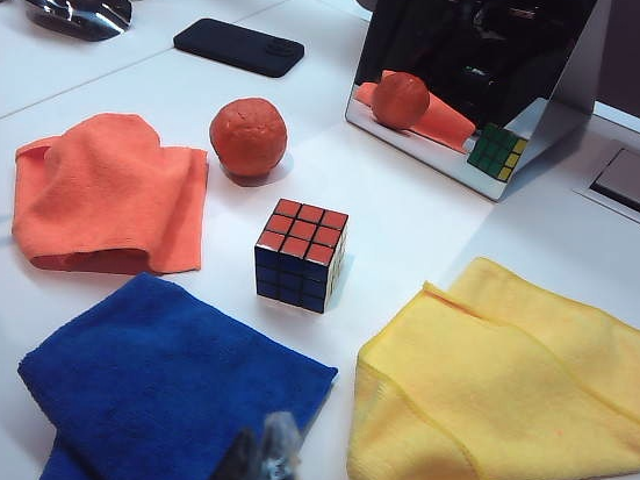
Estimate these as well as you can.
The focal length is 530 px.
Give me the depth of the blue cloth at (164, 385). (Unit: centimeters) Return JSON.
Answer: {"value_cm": 34}
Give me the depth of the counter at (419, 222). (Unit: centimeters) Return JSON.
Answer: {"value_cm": 49}
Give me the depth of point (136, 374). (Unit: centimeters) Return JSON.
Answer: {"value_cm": 34}
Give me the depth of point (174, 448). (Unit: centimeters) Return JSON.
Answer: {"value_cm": 31}
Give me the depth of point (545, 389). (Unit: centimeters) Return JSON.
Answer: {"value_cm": 36}
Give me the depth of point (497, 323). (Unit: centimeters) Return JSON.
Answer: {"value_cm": 39}
